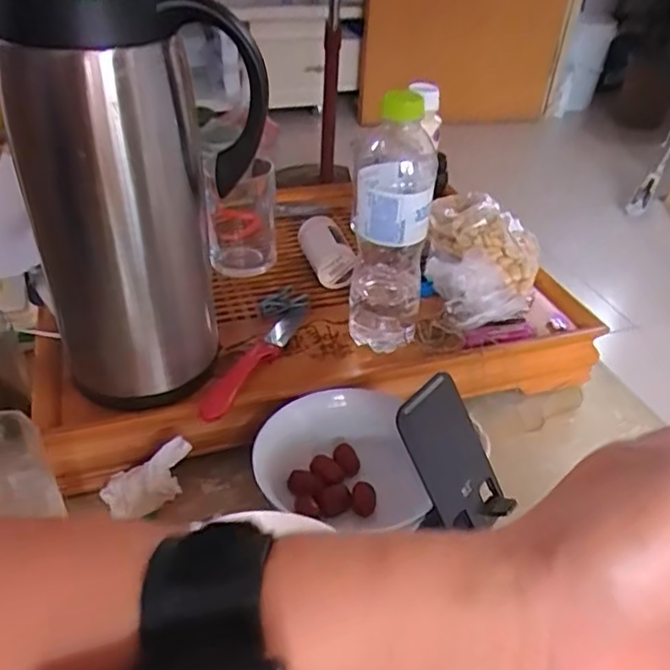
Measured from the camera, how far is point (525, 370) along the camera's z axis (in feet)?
2.008

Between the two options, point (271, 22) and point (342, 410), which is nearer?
point (342, 410)

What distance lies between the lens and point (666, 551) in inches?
6.29

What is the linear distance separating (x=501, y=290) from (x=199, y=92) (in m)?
2.006

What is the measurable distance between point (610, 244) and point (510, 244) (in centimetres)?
158.7

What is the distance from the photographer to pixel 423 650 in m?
0.170

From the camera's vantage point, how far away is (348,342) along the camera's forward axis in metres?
0.595

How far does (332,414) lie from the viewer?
0.538 m

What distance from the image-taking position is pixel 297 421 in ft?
1.726

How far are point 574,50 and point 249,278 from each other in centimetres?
242.1

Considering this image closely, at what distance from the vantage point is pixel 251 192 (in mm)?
754

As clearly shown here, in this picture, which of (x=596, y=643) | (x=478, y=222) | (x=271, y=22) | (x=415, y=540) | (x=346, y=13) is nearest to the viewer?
(x=596, y=643)

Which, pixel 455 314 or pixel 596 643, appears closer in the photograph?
pixel 596 643

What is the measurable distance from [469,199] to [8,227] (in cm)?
50.6

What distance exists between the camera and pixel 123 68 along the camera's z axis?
32.9 cm

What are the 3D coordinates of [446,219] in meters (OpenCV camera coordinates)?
(0.122, -0.126, 0.672)

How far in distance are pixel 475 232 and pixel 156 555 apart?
537mm

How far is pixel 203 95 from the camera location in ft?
7.561

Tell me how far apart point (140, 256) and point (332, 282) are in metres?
0.273

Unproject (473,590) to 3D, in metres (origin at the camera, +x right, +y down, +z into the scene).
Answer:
(0.038, 0.070, 0.168)

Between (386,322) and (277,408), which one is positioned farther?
(386,322)

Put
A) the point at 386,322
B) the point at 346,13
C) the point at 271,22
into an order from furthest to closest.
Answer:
the point at 271,22, the point at 346,13, the point at 386,322

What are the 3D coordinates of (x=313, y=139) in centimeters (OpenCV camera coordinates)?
(-6.8, -62.2, 195.6)
